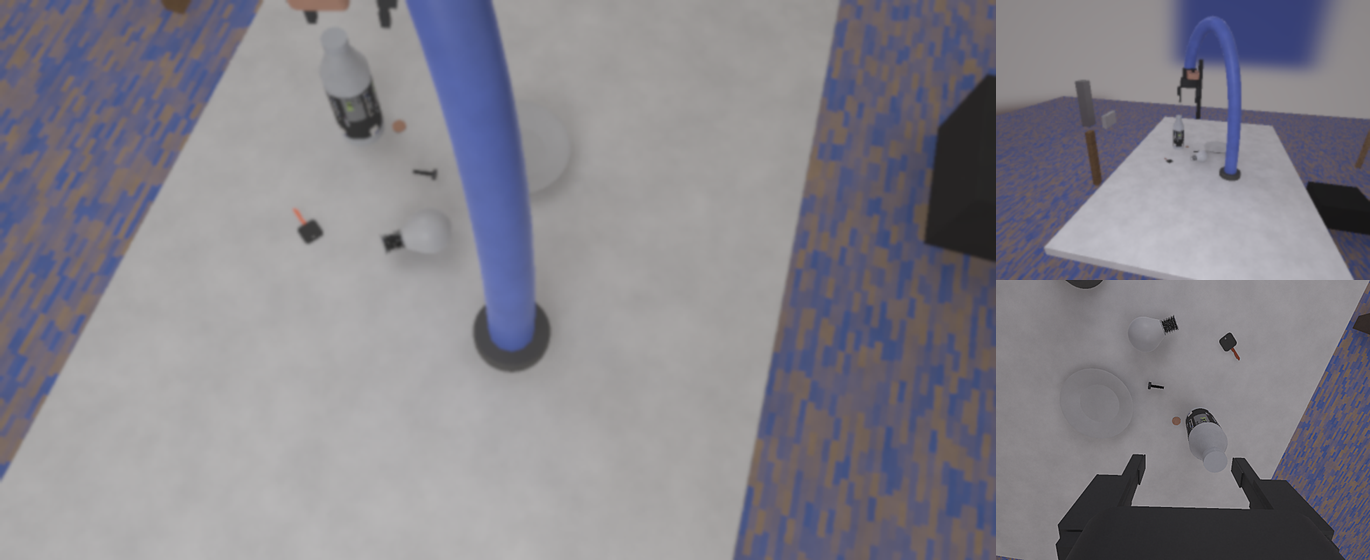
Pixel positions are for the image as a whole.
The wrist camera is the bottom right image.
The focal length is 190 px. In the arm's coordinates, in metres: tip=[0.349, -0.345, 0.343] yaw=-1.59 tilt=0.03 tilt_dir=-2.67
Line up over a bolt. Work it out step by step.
Bolt: pixel (1153, 386)
Spot straight below the gripper: (1181, 398)
Gap right in the image ≈ -0.054 m
Gap up in the image ≈ 0.023 m
Image right, in the arm's axes = (cos(yaw), sin(yaw)) = (cos(-1.59), sin(-1.59)) = (-0.019, -1.000)
Image up, in the arm's axes = (-sin(yaw), cos(yaw)) = (1.000, -0.019)
Move = gap right × image right + gap up × image up = -0.054 × (-0.019, -1.000) + 0.023 × (1.000, -0.019) = (0.024, 0.054) m
New position = tip + move = (0.349, -0.345) + (0.024, 0.054) = (0.373, -0.291) m
Distance to move = √(0.024² + 0.054²) = 0.059 m
Lined up to begin with (within 0.02 m)? 0.059 ≥ 0.02, so no
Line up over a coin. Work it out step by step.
Coin: pixel (1176, 421)
Spot straight below the gripper: (1181, 398)
Gap right in the image ≈ -0.007 m
Gap up in the image ≈ -0.048 m
Image right, in the arm's axes = (cos(yaw), sin(yaw)) = (cos(-1.59), sin(-1.59)) = (-0.019, -1.000)
Image up, in the arm's axes = (-sin(yaw), cos(yaw)) = (1.000, -0.019)
Move = gap right × image right + gap up × image up = -0.007 × (-0.019, -1.000) + (-0.048) × (1.000, -0.019) = (-0.048, 0.008) m
New position = tip + move = (0.349, -0.345) + (-0.048, 0.008) = (0.301, -0.337) m
Distance to move = √((-0.048)² + 0.008²) = 0.049 m
Lined up to begin with (within 0.02 m)? 0.049 ≥ 0.02, so no
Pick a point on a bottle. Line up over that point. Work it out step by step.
Bottle: pixel (1206, 439)
Spot straight below the gripper: (1181, 398)
Gap right in the image ≈ 0.034 m
Gap up in the image ≈ -0.028 m
Image right, in the arm's axes = (cos(yaw), sin(yaw)) = (cos(-1.59), sin(-1.59)) = (-0.019, -1.000)
Image up, in the arm's axes = (-sin(yaw), cos(yaw)) = (1.000, -0.019)
Move = gap right × image right + gap up × image up = 0.034 × (-0.019, -1.000) + (-0.028) × (1.000, -0.019) = (-0.029, -0.033) m
New position = tip + move = (0.349, -0.345) + (-0.029, -0.033) = (0.320, -0.378) m
Distance to move = √((-0.029)² + (-0.033)²) = 0.044 m
Lined up to begin with (within 0.02 m)? 0.044 ≥ 0.02, so no
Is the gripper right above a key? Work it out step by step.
Key: pixel (1229, 343)
Spot straight below the gripper: (1181, 398)
Gap right in the image ≈ 0.087 m
Gap up in the image ≈ 0.109 m
Image right, in the arm's axes = (cos(yaw), sin(yaw)) = (cos(-1.59), sin(-1.59)) = (-0.019, -1.000)
Image up, in the arm's axes = (-sin(yaw), cos(yaw)) = (1.000, -0.019)
Move = gap right × image right + gap up × image up = 0.087 × (-0.019, -1.000) + 0.109 × (1.000, -0.019) = (0.107, -0.089) m
New position = tip + move = (0.349, -0.345) + (0.107, -0.089) = (0.456, -0.434) m
Distance to move = √(0.107² + (-0.089)²) = 0.139 m
Lined up (within 0.02 m)? 0.139 ≥ 0.02, so no
